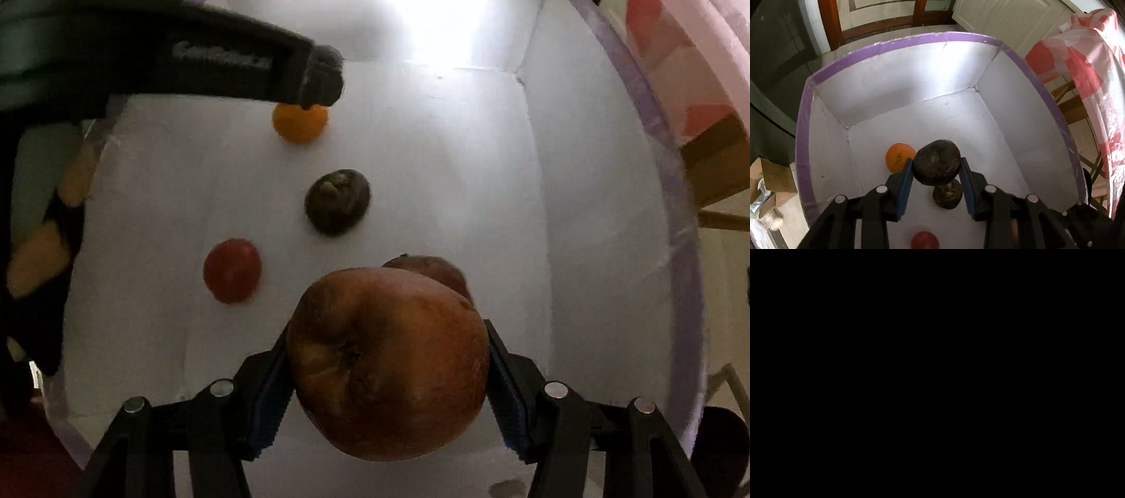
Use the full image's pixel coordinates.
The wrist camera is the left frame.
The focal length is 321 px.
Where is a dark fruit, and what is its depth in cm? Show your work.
Location: (338, 201)
Endpoints: (311, 223), (366, 178)
Size in the image = sqrt((366 - 311)^2 + (223 - 178)^2) = 71 px
True size ≈ 4.3 cm
Distance from the camera = focal length * true size / size in the image = 321 * 4.3 / 71 = 19.4 cm
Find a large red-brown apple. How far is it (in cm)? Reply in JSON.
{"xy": [388, 369], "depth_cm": 7.3}
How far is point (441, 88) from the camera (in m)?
0.229
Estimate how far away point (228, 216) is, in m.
0.203
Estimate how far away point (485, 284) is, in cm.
18.4
